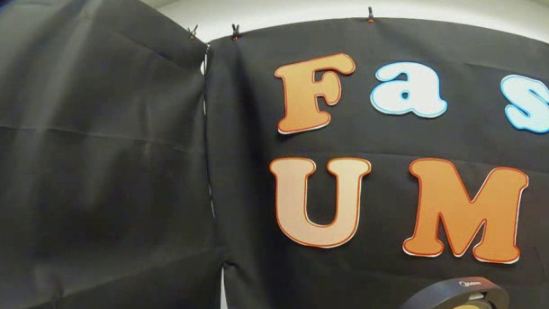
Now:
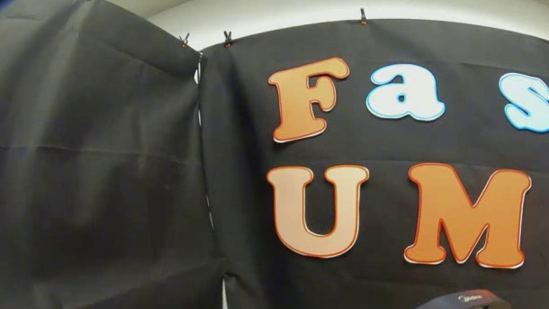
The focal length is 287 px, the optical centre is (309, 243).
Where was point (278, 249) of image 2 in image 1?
[278, 239]
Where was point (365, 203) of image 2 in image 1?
[366, 195]
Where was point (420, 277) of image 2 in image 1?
[418, 269]
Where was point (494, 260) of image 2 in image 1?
[490, 255]
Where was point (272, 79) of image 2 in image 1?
[278, 72]
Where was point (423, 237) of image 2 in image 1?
[422, 230]
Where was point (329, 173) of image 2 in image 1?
[332, 165]
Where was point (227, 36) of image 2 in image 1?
[234, 29]
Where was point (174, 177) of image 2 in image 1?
[177, 165]
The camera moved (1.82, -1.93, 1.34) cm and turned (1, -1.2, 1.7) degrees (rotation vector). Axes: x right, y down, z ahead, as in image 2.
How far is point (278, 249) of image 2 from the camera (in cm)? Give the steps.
Match in image 1: (278, 239)
Lens distortion: small
Corrected for the turn = (278, 239) rotated by (-1, 1.2, -1.7) degrees = (284, 245)
Parallax in x = 284 - 278 = 6 px, too small to triangulate
Depth ≈ 99.4 cm
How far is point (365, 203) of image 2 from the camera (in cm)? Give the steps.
Match in image 1: (366, 195)
Lens distortion: too large to triangulate
Depth ≈ 82.0 cm
